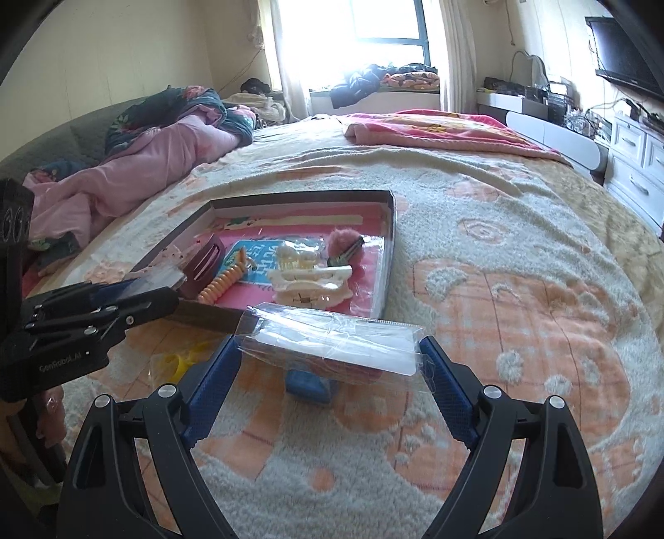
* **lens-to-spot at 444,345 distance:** 17.2 cm
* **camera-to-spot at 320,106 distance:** 229.4 cm
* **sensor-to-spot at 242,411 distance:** 15.0 cm
